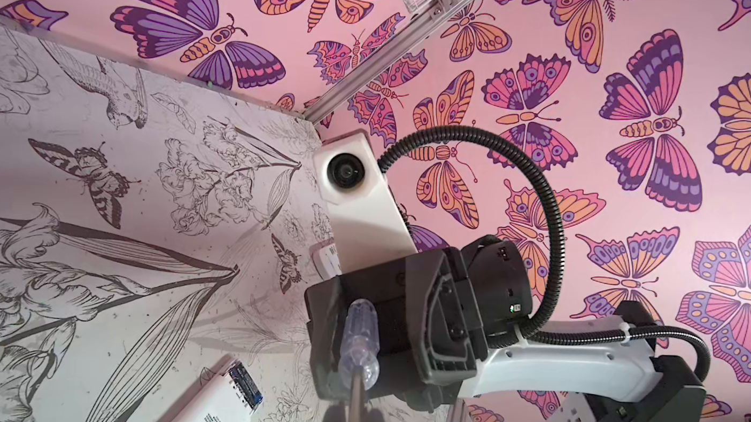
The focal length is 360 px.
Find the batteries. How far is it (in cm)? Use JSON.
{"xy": [246, 383], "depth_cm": 36.8}
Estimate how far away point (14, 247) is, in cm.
26.9
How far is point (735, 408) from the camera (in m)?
0.683
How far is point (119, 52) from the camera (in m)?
0.477
